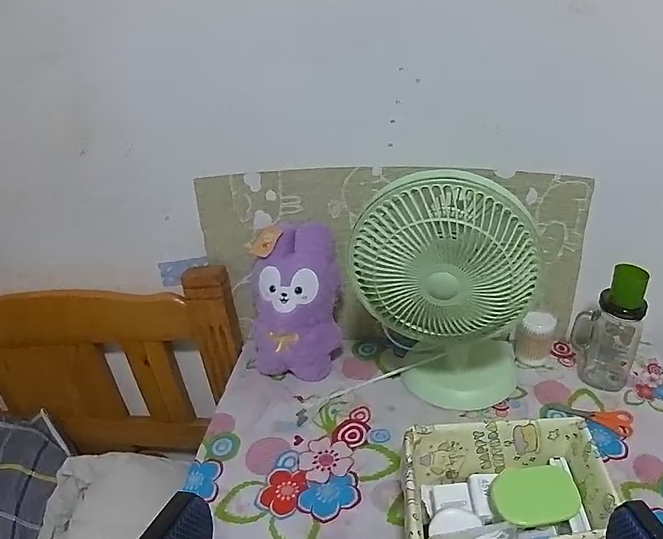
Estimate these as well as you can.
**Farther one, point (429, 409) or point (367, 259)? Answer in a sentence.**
Of point (429, 409) and point (367, 259), the camera is farther from point (429, 409).

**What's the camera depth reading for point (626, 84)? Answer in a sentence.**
In camera coordinates, point (626, 84) has a depth of 55.0 cm.

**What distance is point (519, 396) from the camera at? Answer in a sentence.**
The distance between the lens and point (519, 396) is 61.4 cm.

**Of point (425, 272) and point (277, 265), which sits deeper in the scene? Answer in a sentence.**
Of point (425, 272) and point (277, 265), the camera is farther from point (277, 265).

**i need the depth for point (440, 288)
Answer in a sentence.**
From where the picture was taken, point (440, 288) is about 48.5 cm away.

